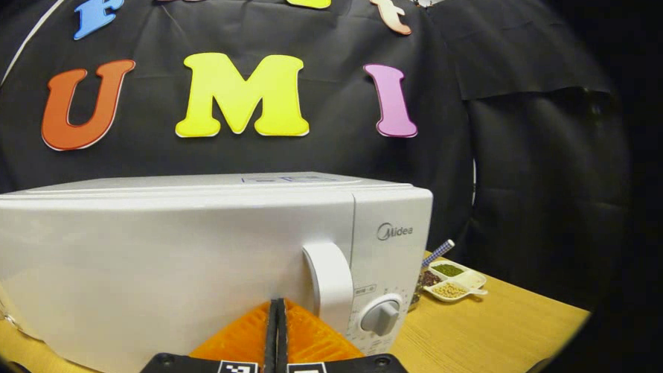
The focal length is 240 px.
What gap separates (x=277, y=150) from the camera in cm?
56.4

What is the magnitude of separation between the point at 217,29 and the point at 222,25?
2.2 cm

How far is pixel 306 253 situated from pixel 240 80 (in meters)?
0.567

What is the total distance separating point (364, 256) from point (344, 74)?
0.648 metres

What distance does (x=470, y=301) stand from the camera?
12.63 inches

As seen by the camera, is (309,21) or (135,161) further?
(309,21)

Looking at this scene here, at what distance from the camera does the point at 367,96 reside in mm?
648

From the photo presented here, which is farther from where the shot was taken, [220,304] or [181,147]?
[181,147]

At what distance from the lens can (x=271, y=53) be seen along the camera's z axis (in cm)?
55.4

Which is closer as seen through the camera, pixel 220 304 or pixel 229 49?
pixel 220 304

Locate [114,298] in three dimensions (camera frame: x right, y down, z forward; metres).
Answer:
(-0.120, 0.075, 0.078)

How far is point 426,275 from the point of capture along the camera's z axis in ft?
1.364

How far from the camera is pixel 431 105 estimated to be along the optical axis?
2.452 feet

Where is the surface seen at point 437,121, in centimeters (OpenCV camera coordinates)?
(38.3, -25.4, 75.2)

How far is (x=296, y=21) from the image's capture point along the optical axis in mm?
580

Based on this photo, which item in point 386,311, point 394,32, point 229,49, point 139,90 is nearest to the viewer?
point 386,311

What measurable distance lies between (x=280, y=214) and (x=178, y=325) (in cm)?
10.1

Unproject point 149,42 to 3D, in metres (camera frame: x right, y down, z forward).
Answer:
(-0.460, -0.468, 0.387)

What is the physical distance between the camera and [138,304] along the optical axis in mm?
85

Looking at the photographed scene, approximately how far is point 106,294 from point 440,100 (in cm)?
96.8

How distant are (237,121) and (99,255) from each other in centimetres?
50.5

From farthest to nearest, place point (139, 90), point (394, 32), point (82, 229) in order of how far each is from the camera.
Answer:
1. point (394, 32)
2. point (139, 90)
3. point (82, 229)

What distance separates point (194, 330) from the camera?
100mm
